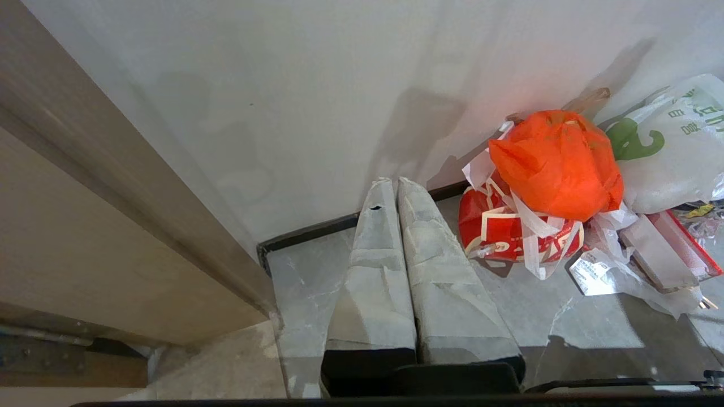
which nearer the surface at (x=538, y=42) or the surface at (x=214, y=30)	the surface at (x=214, y=30)
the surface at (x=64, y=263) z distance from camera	36 cm
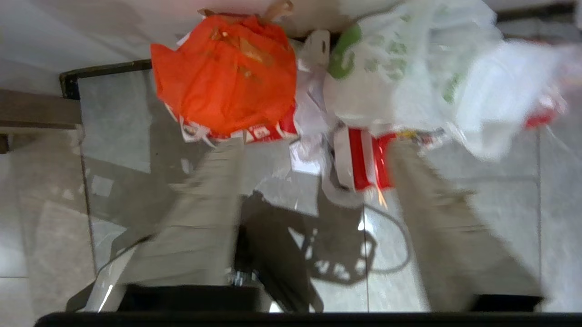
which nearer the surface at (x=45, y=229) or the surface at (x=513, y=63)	the surface at (x=513, y=63)
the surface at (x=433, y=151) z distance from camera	72 cm
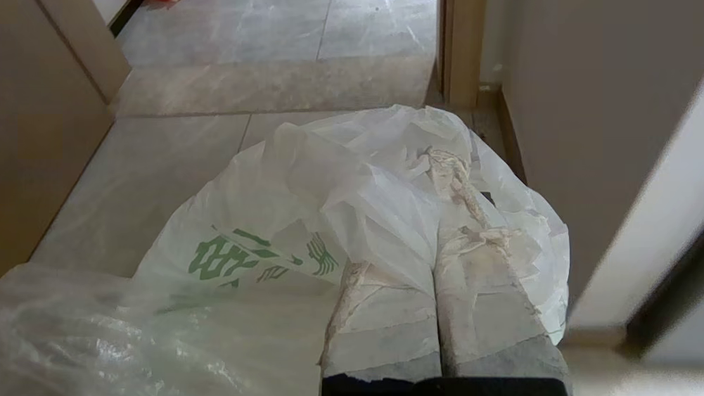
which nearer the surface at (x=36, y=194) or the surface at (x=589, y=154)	the surface at (x=589, y=154)
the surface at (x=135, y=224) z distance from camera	109 cm
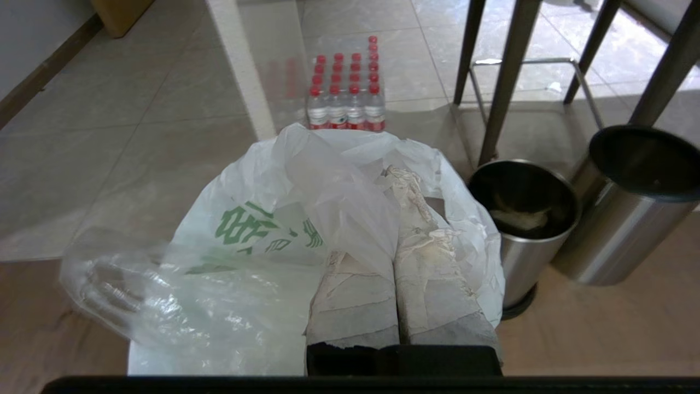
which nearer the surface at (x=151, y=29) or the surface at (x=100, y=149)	the surface at (x=100, y=149)
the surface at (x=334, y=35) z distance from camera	178 cm
